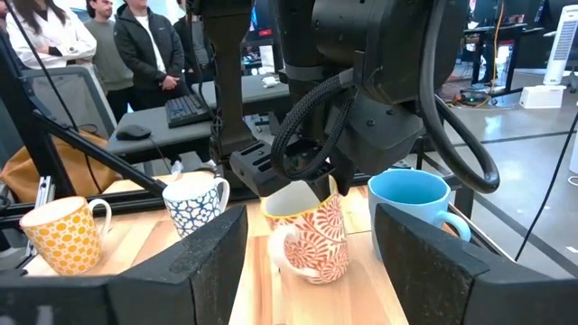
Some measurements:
- the patterned mug at (x=308, y=240) offset above or below gripper aim (wrist camera): down by 127 millimetres
- distance, fingertips to the white handle at (x=219, y=180): 406 millimetres
- depth of the patterned mug at (x=308, y=240): 303 millimetres
- fingertip-to-grey-patterned mug at (x=195, y=204) lateral offset: left by 151 millimetres
